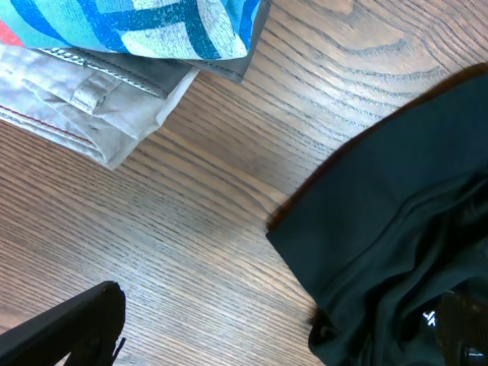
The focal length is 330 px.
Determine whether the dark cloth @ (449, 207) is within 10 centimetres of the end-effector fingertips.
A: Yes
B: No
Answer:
B
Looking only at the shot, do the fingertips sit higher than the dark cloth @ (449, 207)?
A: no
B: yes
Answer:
A
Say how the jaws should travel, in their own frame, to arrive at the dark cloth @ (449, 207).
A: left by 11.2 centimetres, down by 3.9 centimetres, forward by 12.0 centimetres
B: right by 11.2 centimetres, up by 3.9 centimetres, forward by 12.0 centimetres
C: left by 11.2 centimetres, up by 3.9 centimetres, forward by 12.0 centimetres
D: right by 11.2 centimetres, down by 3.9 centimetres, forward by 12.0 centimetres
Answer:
D
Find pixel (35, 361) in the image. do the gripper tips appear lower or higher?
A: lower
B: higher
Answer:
B
